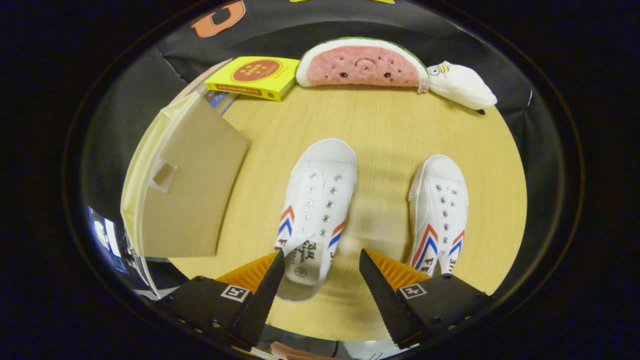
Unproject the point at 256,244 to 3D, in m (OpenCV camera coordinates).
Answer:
(-0.105, 0.108, 0.218)

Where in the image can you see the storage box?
(180, 185)

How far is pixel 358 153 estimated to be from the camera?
246 mm

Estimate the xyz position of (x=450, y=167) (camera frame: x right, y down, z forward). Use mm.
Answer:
(167, -25, 165)

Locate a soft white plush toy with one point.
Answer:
(462, 85)

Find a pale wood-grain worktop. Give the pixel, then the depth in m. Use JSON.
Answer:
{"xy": [380, 130], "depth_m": 0.256}

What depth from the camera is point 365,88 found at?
0.300 meters

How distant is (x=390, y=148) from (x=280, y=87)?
0.276 m

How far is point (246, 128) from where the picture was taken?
306 millimetres

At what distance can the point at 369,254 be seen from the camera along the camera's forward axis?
131mm

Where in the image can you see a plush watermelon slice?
(362,62)

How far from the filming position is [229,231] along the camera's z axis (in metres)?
0.231

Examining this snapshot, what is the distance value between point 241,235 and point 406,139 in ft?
1.092

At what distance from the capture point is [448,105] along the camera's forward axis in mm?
254

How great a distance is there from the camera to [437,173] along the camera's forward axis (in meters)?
0.168

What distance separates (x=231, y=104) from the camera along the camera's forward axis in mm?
351

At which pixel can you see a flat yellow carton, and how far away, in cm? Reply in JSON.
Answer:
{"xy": [252, 77], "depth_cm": 28.2}

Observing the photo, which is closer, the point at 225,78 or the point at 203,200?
the point at 203,200

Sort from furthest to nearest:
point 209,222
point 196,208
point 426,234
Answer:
point 209,222
point 196,208
point 426,234

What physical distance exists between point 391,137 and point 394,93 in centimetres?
15.6

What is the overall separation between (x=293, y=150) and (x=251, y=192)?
0.108m

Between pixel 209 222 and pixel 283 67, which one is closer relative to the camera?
pixel 209 222
